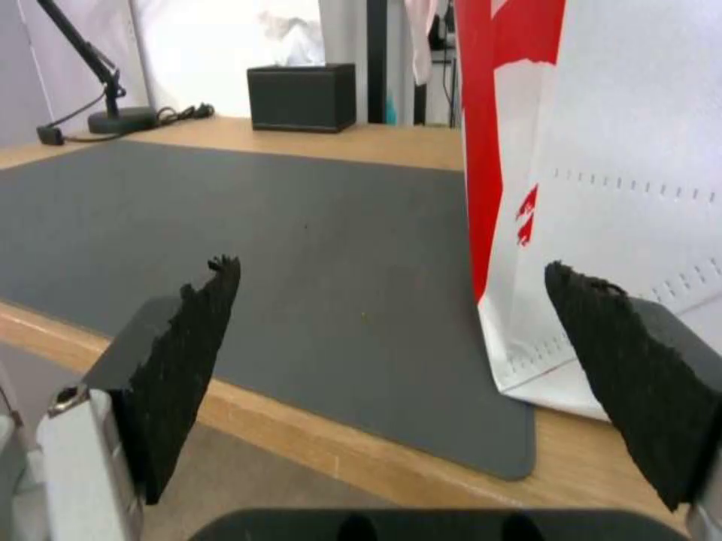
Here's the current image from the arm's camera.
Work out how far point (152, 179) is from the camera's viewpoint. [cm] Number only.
56.6
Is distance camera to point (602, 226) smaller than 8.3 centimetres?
no
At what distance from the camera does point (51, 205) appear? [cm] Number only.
50.6
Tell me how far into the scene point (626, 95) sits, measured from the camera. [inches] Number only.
6.3
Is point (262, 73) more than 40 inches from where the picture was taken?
no
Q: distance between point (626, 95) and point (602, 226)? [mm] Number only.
46
